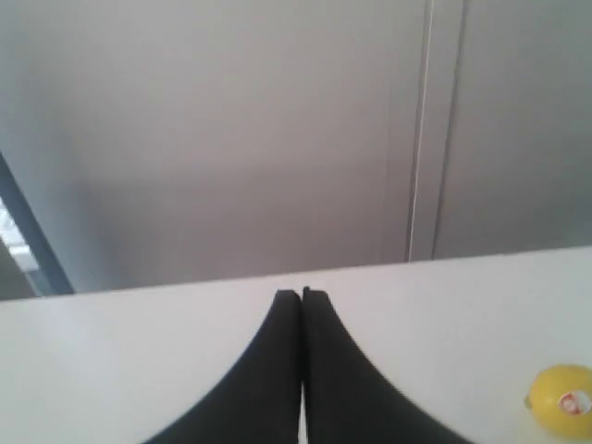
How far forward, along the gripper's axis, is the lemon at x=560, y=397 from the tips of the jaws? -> 16.5 centimeters forward.
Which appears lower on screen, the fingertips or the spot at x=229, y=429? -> In the photo, the spot at x=229, y=429 appears lower than the fingertips.
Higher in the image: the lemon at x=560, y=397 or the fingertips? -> In the image, the fingertips appear higher than the lemon at x=560, y=397.
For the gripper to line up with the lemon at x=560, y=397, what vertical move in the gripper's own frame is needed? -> Offset is 18.1 centimeters down.
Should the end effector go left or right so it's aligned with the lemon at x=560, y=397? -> Confirmed: right.
